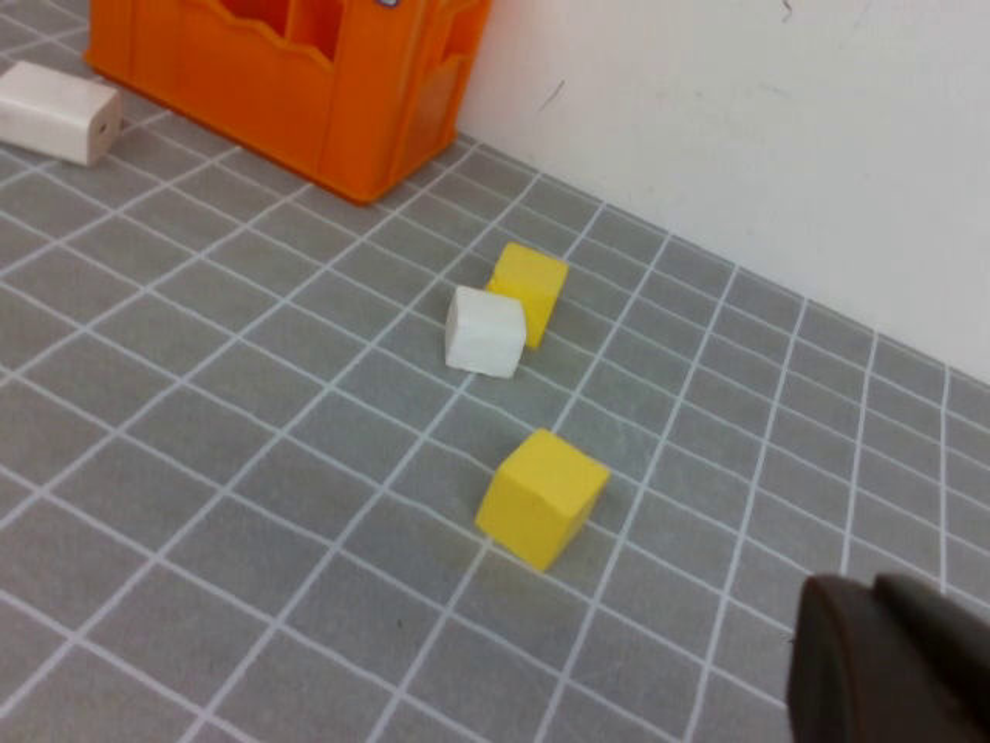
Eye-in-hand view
1. Sweeping the white block at (56,115) closer to the yellow cube at (545,488): fingers go on which side of the white block at (56,115), left or right, in the camera view?
Left
2. Suppose the camera were aimed squarely at the white block at (56,115). Which way, right or left, should it pan to center the yellow cube at (545,488)?
Right
